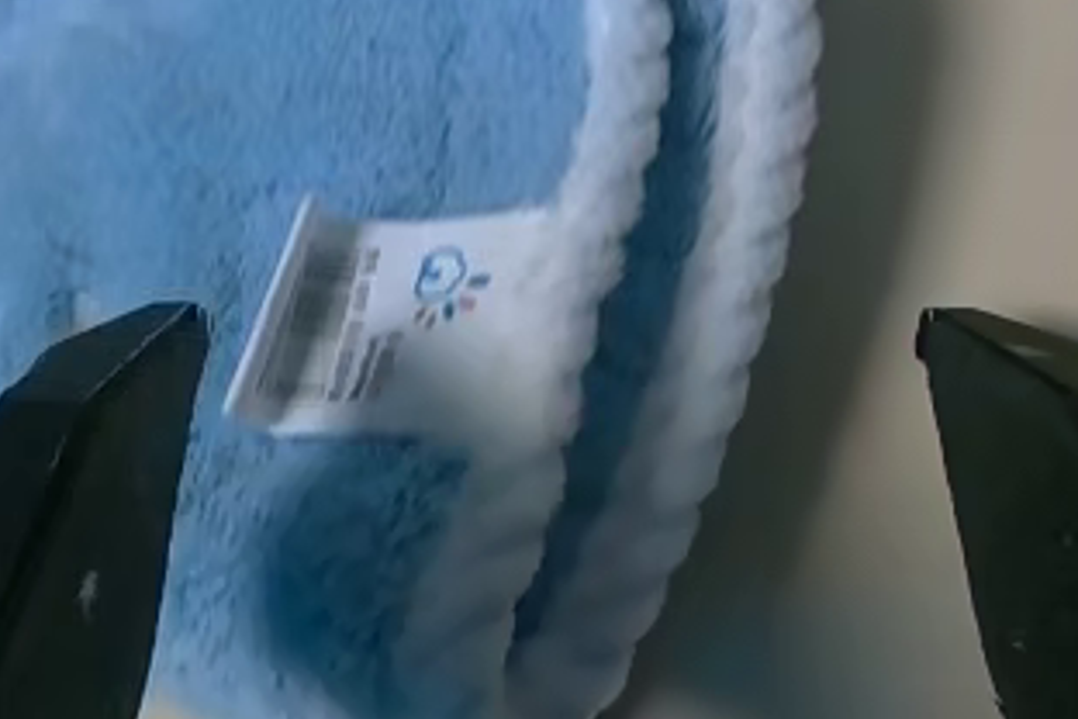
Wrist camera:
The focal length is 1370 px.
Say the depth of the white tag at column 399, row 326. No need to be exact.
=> I'd estimate 0.14 metres.
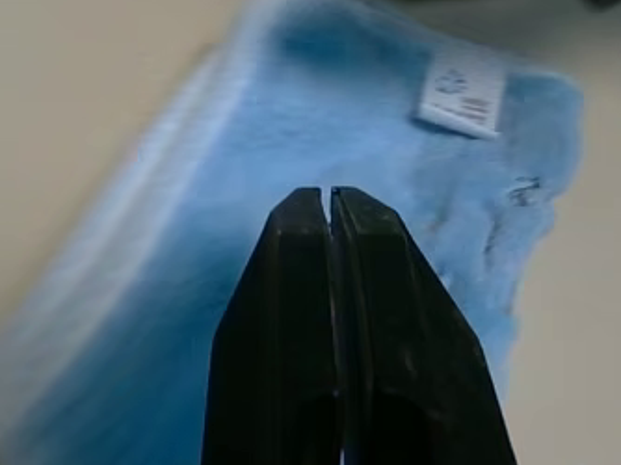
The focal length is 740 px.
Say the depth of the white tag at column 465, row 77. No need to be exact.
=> I'd estimate 0.23 metres.
